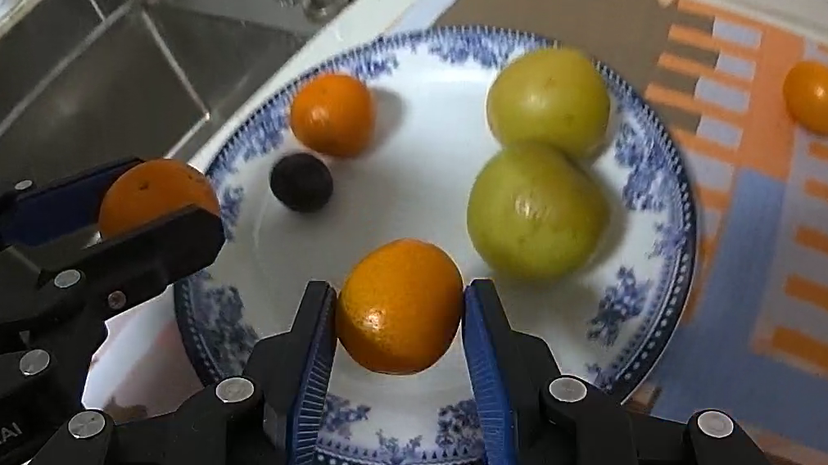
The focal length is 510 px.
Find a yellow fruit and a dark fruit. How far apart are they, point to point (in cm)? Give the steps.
Yellow fruit: pixel (402, 299), depth ≈ 11.2 cm
Dark fruit: pixel (298, 181), depth ≈ 21.1 cm
Offset across the image ≈ 4.9 cm
Depth offset = 21.1 - 11.2 = 9.9 cm
Distance = √(offset across the image² + depth offset²) = √(4.9² + 9.9²) = 11.0 cm
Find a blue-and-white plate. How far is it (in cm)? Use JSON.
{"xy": [407, 432], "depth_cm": 14.5}
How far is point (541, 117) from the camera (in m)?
0.179
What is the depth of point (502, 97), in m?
0.192
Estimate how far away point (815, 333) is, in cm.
13.0
